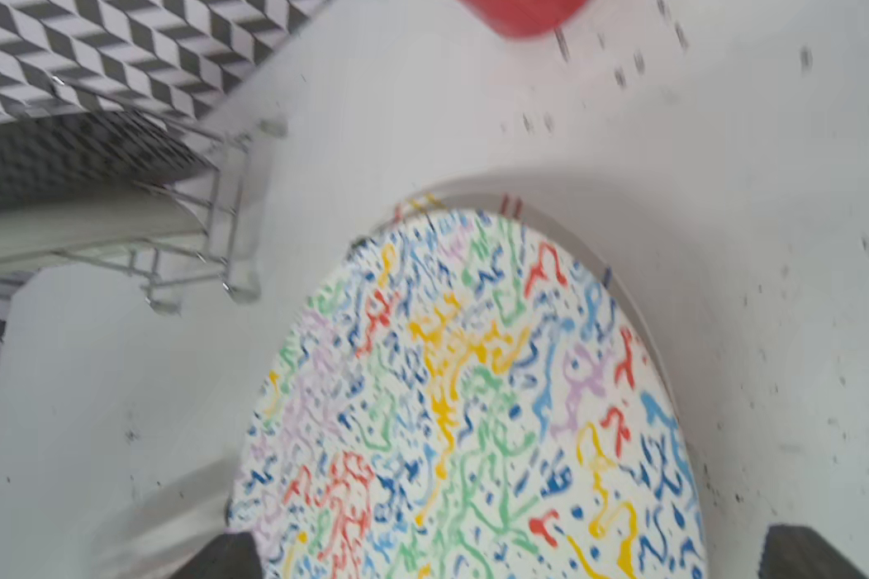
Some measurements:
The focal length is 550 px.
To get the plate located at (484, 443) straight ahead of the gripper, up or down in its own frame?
down
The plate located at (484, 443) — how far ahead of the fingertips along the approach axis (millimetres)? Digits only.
92
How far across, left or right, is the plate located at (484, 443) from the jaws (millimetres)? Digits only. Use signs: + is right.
8
